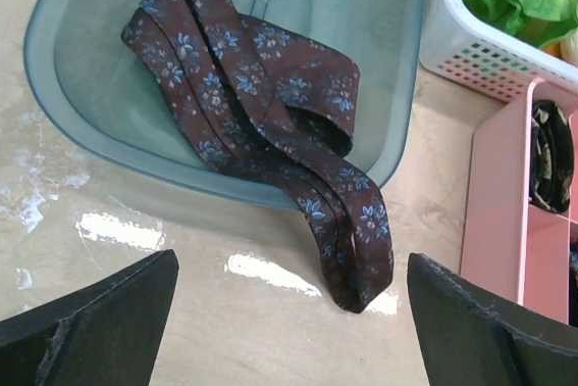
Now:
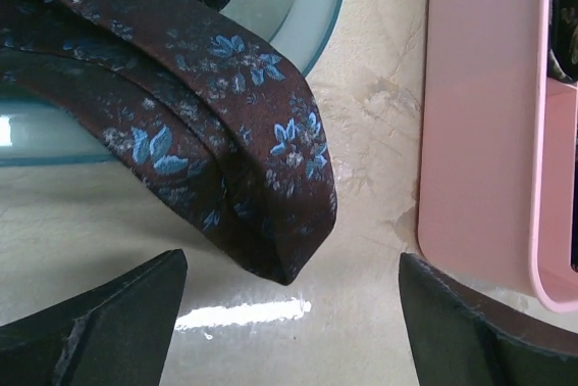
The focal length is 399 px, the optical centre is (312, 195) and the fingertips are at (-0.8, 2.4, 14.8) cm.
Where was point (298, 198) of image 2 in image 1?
[371, 246]
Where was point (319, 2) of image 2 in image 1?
[390, 158]
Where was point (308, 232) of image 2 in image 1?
[375, 272]
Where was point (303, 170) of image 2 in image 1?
[374, 232]
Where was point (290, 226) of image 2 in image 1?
[365, 261]
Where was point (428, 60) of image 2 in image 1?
[469, 196]
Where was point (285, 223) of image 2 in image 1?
[363, 258]
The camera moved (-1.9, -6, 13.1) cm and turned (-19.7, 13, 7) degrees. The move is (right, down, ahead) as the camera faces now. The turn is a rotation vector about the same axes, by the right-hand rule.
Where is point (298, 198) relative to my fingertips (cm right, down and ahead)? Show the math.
Match in image 1: (371, 246)
Lens distortion: small
Corrected for the turn = (371, 246) rotated by (19.7, -13, -7) degrees = (277, 105)
Shift in y = 105 - 198 = -93 px
Pixels from centre = 105 - 195 = -90 px
Depth = (focal length · move down - pixels from centre · move ahead) / shift = (399 · (-6) - (-90) · 13.1) / (-93) = (-2394 - (-1179)) / (-93) = -1215 / (-93) = 13.1 cm
Right of the camera = (x - centre x) · depth / focal length = (298 - 312) · 13.1 / 399 = -0.5 cm
Down from the camera = (y - centre y) · depth / focal length = (198 - 195) · 13.1 / 399 = 0.1 cm
From the fingertips = (right, down, depth) - fingertips = (-0.5, 0.1, 13.1) - (-0.8, 2.4, 14.8) = (0.3, -2.3, -1.7) cm
Between the fingers? no
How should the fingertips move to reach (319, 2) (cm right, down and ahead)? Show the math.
Match in image 1: (390, 158)
Lens distortion: small
Corrected for the turn = (390, 158) rotated by (19.7, -13, -7) degrees = (287, 6)
Shift in x = 287 - 319 = -32 px
Pixels from centre = 287 - 312 = -25 px
Depth = (focal length · move right - pixels from centre · move ahead) / shift = (399 · (-1.9) - (-25) · 13.1) / (-32) = (-758.1 - (-327.5)) / (-32) = -430.6 / (-32) = 13.5 cm
Right of the camera = (x - centre x) · depth / focal length = (319 - 312) · 13.5 / 399 = 0.2 cm
Down from the camera = (y - centre y) · depth / focal length = (2 - 195) · 13.5 / 399 = -6.5 cm
From the fingertips = (right, down, depth) - fingertips = (0.2, -6.5, 13.5) - (-0.8, 2.4, 14.8) = (1.0, -8.9, -1.3) cm
Between the fingers? no
